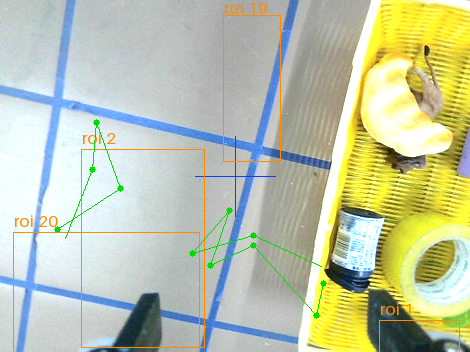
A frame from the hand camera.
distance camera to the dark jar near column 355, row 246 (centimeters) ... 37.1
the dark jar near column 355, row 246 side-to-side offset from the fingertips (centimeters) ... right by 11.5
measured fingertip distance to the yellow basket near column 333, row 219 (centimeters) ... 23.0
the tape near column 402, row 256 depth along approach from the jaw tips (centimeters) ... 21.5
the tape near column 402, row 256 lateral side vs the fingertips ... right
